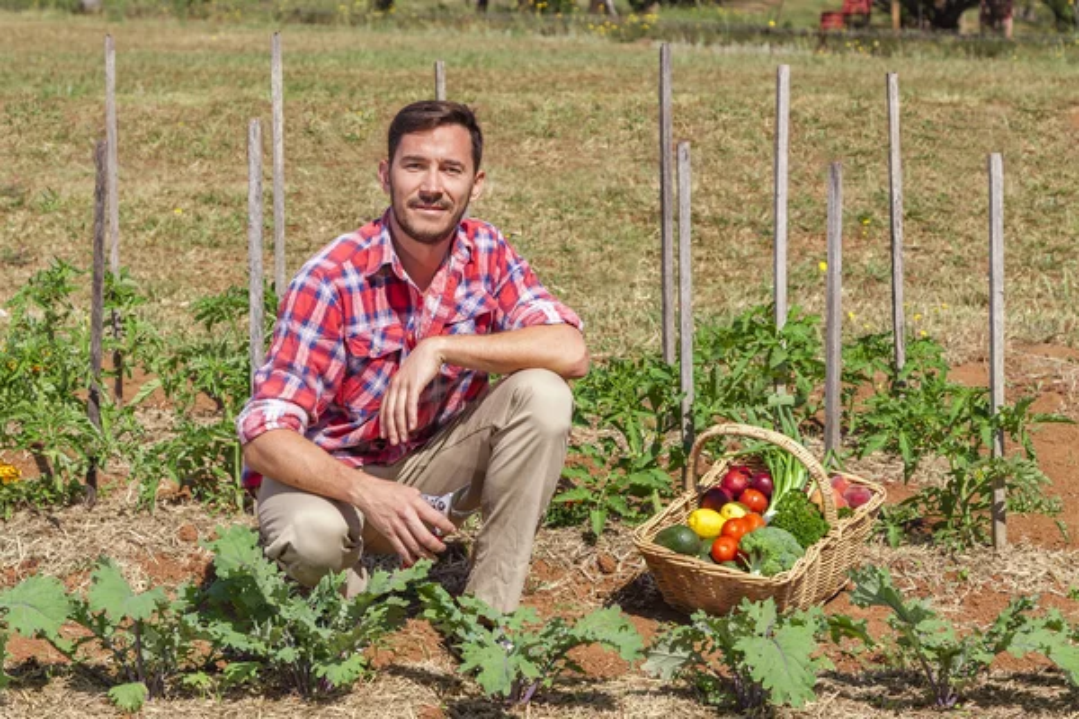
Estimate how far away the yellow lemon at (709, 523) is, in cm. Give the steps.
Edge pixels: (686, 521), (725, 521)
True size ≈ 10.6 cm
Size in the image = 725 - 686 = 39 px
Focal length ≈ 1460 px
Depth = focal length × true size / size in the image = 1460 × 10.6 / 39 = 396.8 cm
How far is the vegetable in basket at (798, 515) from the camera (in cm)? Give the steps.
Edge pixels: (778, 503), (825, 535)
True size ≈ 15.3 cm
Size in the image = √((825 - 778)² + (535 - 503)²) = 57 px
Depth = focal length × true size / size in the image = 1460 × 15.3 / 57 = 391.9 cm
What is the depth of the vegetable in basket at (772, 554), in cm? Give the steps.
Edge pixels: (741, 549), (804, 549)
True size ≈ 16.4 cm
Size in the image = 804 - 741 = 63 px
Depth = focal length × true size / size in the image = 1460 × 16.4 / 63 = 380.1 cm
